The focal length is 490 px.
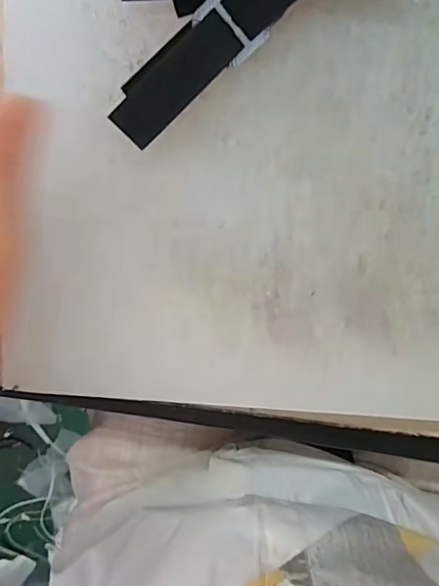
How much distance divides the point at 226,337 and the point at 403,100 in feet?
0.432

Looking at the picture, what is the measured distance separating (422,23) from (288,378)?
167 mm

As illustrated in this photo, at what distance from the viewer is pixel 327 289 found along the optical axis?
0.743 ft

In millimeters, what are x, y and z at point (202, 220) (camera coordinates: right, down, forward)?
(-8, -33, 223)

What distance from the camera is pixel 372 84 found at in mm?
208

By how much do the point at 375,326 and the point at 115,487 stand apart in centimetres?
26.4

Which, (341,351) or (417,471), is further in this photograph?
(417,471)

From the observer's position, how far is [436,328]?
227 mm

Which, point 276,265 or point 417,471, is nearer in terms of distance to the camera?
point 276,265

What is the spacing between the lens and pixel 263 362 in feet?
0.771

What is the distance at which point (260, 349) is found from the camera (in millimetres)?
234

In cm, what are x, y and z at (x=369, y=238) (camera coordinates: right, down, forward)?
(6.8, -2.5, 22.1)

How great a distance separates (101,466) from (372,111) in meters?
0.335

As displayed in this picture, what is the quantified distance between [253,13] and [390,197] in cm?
9.8

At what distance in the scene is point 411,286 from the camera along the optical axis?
22.3cm

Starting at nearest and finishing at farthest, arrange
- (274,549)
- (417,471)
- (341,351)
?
1. (341,351)
2. (274,549)
3. (417,471)

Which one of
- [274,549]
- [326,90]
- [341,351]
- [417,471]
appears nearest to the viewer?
[326,90]

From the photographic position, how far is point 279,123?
0.697ft

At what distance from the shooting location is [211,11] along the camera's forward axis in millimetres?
194

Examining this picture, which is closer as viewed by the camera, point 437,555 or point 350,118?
point 350,118

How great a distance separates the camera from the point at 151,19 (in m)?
0.208

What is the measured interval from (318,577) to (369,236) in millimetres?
168

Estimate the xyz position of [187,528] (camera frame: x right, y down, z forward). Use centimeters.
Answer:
(-1.7, 12.6, 27.6)
